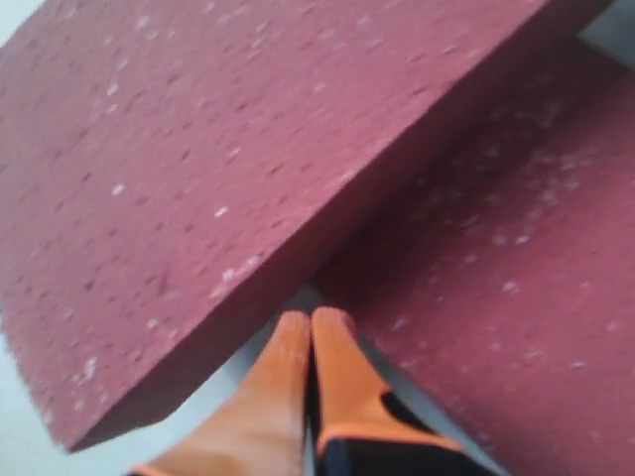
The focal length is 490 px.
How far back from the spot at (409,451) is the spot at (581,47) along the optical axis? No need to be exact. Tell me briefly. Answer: Looks like 11 centimetres.
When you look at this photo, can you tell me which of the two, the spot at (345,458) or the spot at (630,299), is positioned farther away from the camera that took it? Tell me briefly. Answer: I'd go with the spot at (630,299).
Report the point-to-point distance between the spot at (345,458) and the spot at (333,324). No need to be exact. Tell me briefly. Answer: 4 centimetres or so.
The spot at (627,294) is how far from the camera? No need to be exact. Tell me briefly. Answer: The spot at (627,294) sits about 15 centimetres away.
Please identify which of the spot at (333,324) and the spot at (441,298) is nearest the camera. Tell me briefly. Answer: The spot at (333,324) is nearer the lens.
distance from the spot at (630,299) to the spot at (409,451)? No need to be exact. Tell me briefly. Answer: Somewhere around 12 centimetres.
